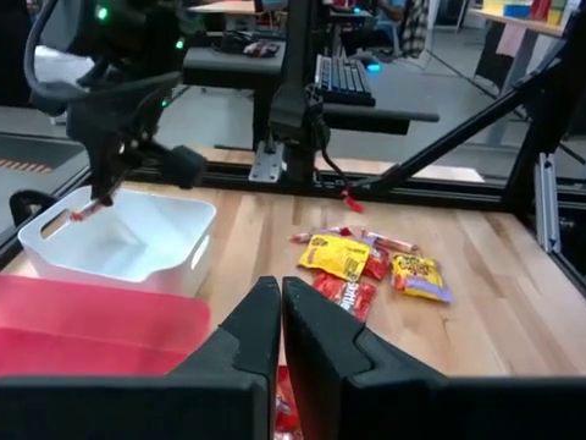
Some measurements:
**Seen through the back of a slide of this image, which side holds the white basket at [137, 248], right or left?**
Right.

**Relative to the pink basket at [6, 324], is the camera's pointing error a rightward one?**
Yes.

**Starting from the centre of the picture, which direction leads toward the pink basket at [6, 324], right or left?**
Left.

